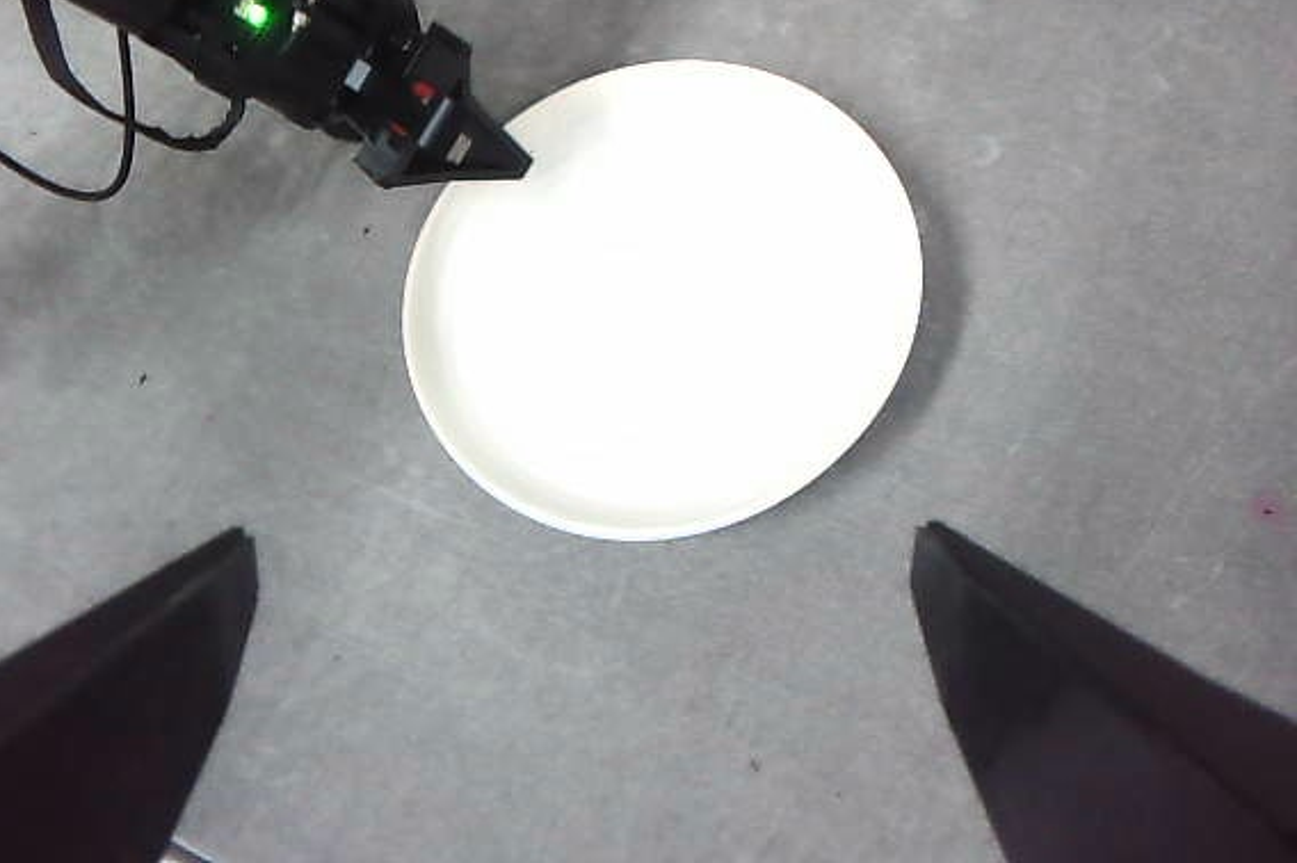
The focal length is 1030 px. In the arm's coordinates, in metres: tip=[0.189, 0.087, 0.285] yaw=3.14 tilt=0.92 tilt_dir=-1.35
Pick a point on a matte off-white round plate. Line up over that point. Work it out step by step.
Matte off-white round plate: at (661, 327)
Where the gripper would land: (799, 780)
Offset right in the image ≈ -0.038 m
Offset up in the image ≈ 0.168 m
Image right, in the arm's axes = (cos(yaw), sin(yaw)) = (cos(3.14), sin(3.14)) = (-1.000, 0.002)
Image up, in the arm's axes = (-sin(yaw), cos(yaw)) = (-0.002, -1.000)
Move = offset right × image right + offset up × image up = -0.038 × (-1.000, 0.002) + 0.168 × (-0.002, -1.000) = (0.038, -0.168) m
Target = tip + move = (0.189, 0.087) + (0.038, -0.168) = (0.227, -0.081) m
Length of the move = √(0.038² + (-0.168)²) = 0.172 m
Lined up before moving (within 0.02 m)? 0.172 ≥ 0.02, so no
